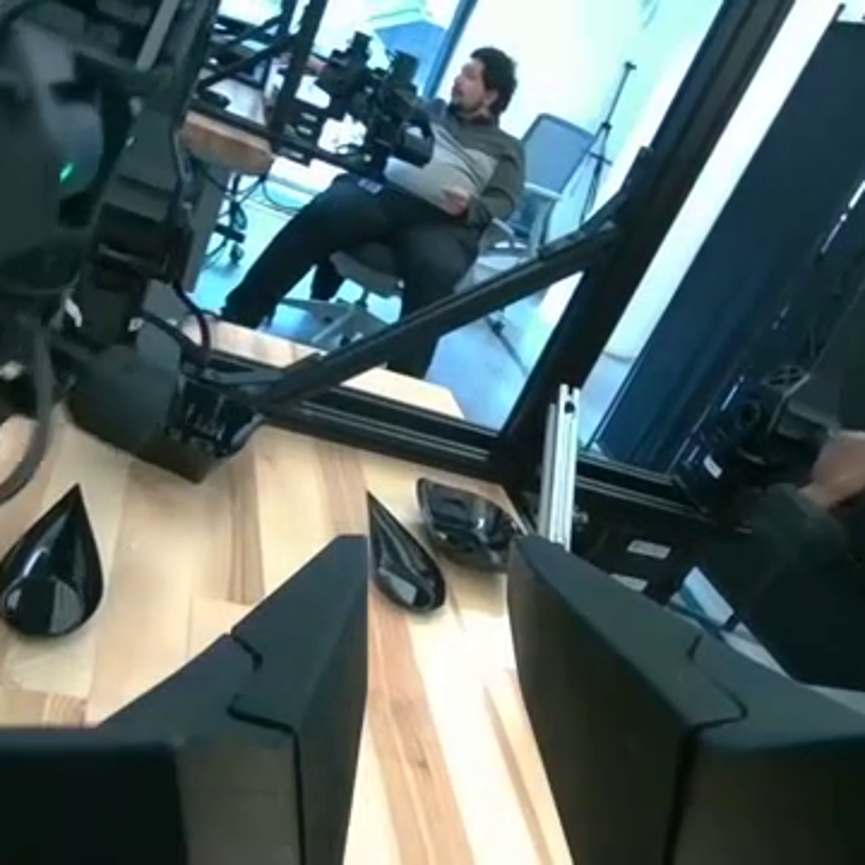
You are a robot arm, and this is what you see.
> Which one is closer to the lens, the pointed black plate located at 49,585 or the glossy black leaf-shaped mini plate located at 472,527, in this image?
pointed black plate
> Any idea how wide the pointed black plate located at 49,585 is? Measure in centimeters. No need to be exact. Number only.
6
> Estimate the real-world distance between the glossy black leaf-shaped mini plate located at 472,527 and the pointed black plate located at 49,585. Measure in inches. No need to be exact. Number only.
12
